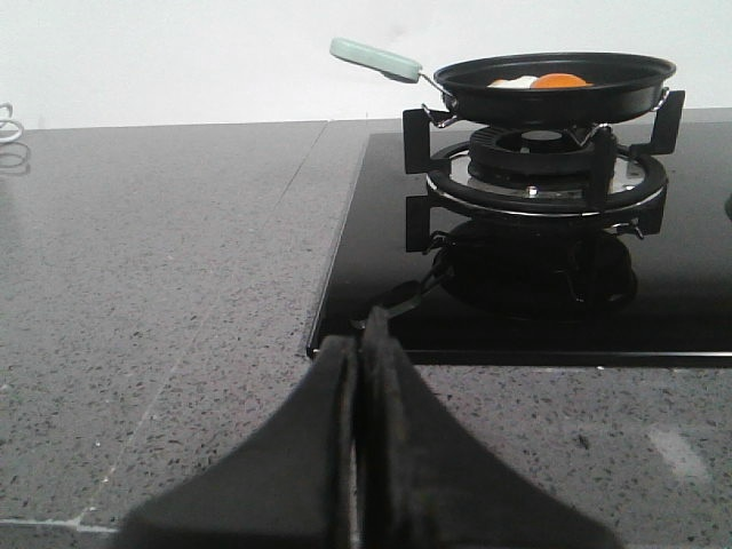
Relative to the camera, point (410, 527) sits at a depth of 61 millimeters.
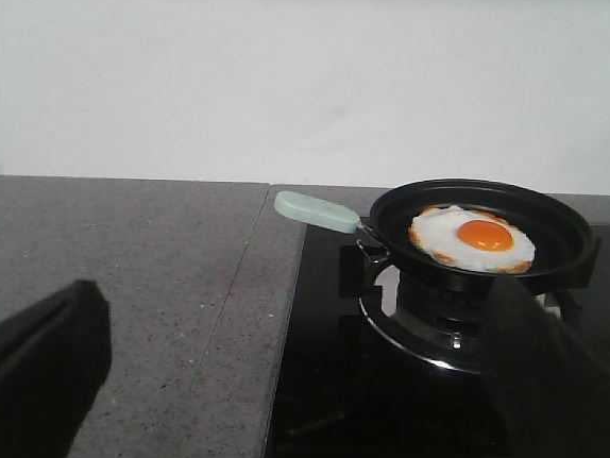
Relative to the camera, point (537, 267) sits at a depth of 398 millimeters.
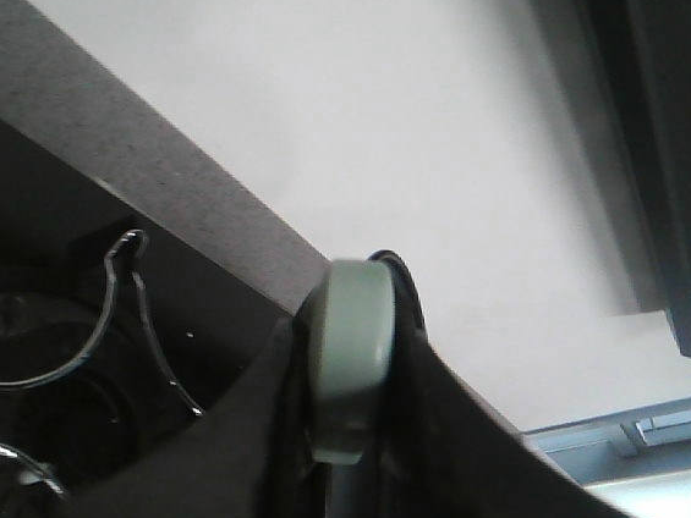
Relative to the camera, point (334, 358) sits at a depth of 107 millimeters.
